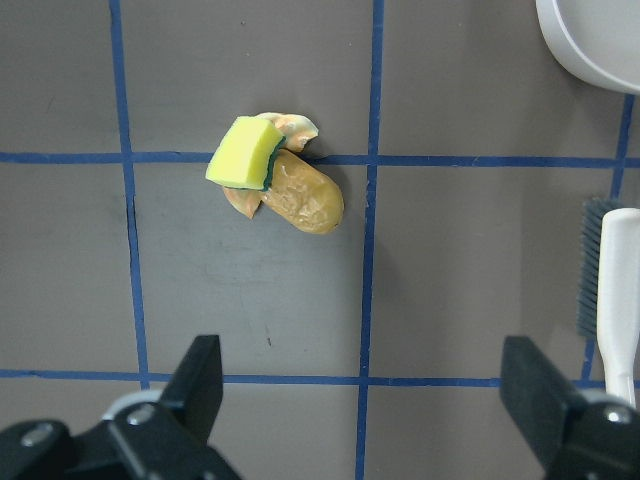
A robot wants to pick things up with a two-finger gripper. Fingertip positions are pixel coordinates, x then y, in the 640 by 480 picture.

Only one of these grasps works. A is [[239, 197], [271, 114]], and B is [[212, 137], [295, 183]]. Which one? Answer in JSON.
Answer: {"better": "A", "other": "slips"}

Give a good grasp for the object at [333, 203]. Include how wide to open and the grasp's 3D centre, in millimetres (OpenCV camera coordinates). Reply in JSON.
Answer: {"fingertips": [[257, 208], [269, 112]], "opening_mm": 85, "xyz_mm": [-54, -69, 409]}

